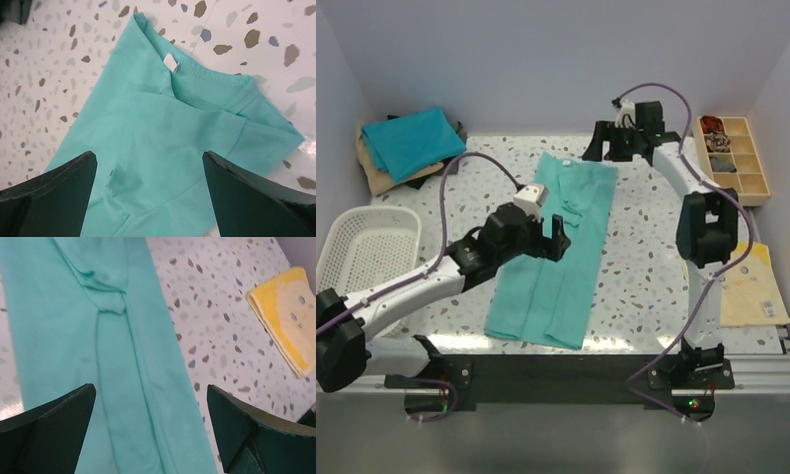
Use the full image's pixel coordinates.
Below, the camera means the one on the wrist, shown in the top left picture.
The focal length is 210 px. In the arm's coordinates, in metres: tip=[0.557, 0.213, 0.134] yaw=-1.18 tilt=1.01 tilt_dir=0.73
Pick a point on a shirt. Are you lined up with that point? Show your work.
Shirt: pixel (152, 132)
Spot straight below the gripper: (193, 149)
Offset right in the picture ≈ -0.051 m
Offset up in the picture ≈ 0.020 m
Picture right, in the arm's axes = (cos(yaw), sin(yaw)) = (cos(-1.18), sin(-1.18)) = (0.381, -0.925)
Picture up, in the arm's axes = (-sin(yaw), cos(yaw)) = (0.925, 0.381)
Move = offset right × picture right + offset up × picture up = -0.051 × (0.381, -0.925) + 0.020 × (0.925, 0.381) = (-0.001, 0.055) m
Target = tip + move = (0.557, 0.213) + (-0.001, 0.055) = (0.556, 0.268) m
Distance to move = √((-0.001)² + 0.055²) = 0.055 m
Lined up (within 0.02 m)? 0.055 ≥ 0.02, so no
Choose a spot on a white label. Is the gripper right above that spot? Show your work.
White label: pixel (171, 63)
Spot straight below the gripper: (193, 149)
Offset right in the picture ≈ -0.024 m
Offset up in the picture ≈ 0.105 m
Picture right, in the arm's axes = (cos(yaw), sin(yaw)) = (cos(-1.18), sin(-1.18)) = (0.381, -0.925)
Picture up, in the arm's axes = (-sin(yaw), cos(yaw)) = (0.925, 0.381)
Move = offset right × picture right + offset up × picture up = -0.024 × (0.381, -0.925) + 0.105 × (0.925, 0.381) = (0.088, 0.062) m
Target = tip + move = (0.557, 0.213) + (0.088, 0.062) = (0.645, 0.275) m
Distance to move = √(0.088² + 0.062²) = 0.108 m
Lined up (within 0.02 m)? 0.108 ≥ 0.02, so no
